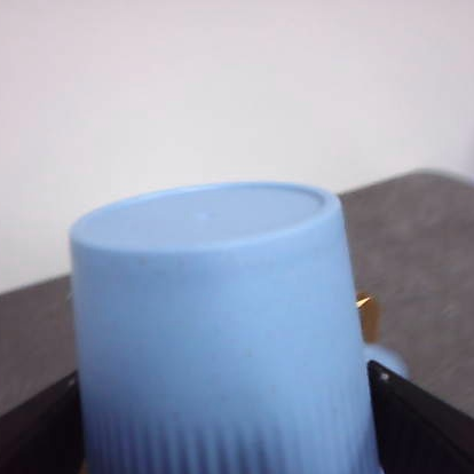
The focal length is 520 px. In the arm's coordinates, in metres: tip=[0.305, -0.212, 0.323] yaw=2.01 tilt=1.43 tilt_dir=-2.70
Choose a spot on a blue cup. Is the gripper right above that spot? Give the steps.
Blue cup: at (221, 379)
Spot straight below the gripper: (229, 380)
Offset right in the picture: about -0.001 m
Offset up in the picture: about -0.035 m
Picture right, in the arm's axes = (cos(yaw), sin(yaw)) = (cos(2.01), sin(2.01)) = (-0.425, 0.905)
Picture up, in the arm's axes = (-sin(yaw), cos(yaw)) = (-0.905, -0.425)
Move = offset right * picture right + offset up * picture up = -0.001 * (-0.425, 0.905) + (-0.035) * (-0.905, -0.425) = (0.032, 0.014) m
New position = tip + move = (0.305, -0.212) + (0.032, 0.014) = (0.337, -0.198) m
Distance to move = sqrt(0.032^2 + 0.014^2) = 0.035 m
Lined up (within 0.02 m)? 0.035 >= 0.02, so no
